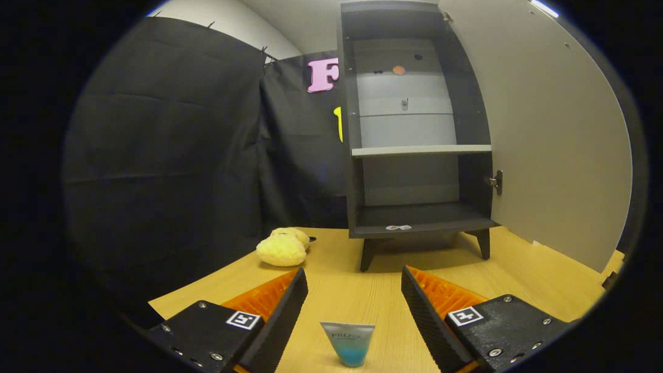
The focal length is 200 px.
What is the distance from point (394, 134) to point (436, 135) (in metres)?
0.055

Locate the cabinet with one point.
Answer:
[417, 217]

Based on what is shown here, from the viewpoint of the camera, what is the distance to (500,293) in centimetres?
9.7

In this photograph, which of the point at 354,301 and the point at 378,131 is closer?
the point at 354,301

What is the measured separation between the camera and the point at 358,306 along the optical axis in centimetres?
13.1

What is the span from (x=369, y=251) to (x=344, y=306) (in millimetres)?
74

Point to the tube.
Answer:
(349,342)

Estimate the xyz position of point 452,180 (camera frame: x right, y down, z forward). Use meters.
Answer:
(0.153, -0.009, 0.222)

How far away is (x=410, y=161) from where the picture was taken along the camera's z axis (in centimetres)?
23.3

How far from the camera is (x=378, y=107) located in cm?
23.6

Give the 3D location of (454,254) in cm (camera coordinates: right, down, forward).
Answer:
(13.4, 8.8, 18.1)

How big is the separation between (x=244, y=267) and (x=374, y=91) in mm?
299

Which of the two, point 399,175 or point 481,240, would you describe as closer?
point 481,240

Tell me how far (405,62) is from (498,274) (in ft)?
1.058

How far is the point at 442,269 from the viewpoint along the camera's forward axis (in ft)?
0.524

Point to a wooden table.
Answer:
(534, 271)

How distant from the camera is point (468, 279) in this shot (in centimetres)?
13.2

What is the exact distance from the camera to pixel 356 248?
231 millimetres

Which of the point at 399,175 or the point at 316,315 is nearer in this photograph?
the point at 316,315

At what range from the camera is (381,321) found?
0.356 feet
